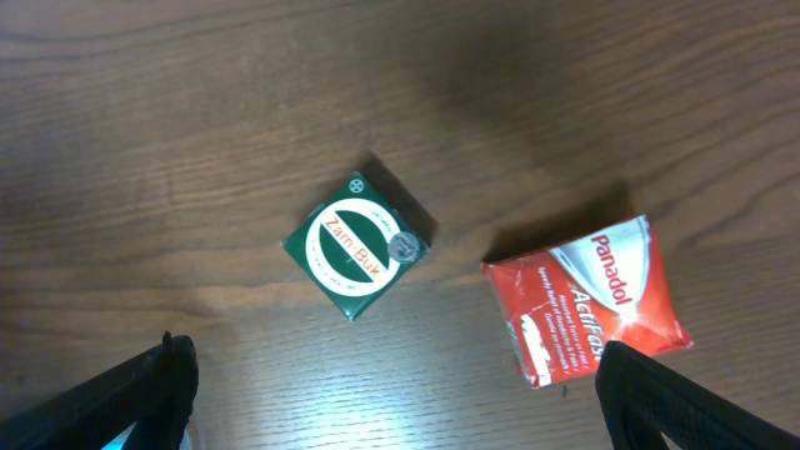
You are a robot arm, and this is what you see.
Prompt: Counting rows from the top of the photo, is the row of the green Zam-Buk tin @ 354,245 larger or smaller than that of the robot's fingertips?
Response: Smaller

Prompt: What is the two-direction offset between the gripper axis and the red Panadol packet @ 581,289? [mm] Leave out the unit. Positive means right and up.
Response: 96, -47

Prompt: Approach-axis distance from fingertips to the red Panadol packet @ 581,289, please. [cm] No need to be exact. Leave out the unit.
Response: 11

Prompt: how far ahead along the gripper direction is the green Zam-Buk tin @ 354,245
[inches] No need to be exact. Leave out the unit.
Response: 5

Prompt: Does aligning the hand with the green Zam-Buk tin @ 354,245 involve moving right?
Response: Nope

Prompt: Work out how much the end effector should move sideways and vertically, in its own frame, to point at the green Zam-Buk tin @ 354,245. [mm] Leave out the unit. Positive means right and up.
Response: -25, -38

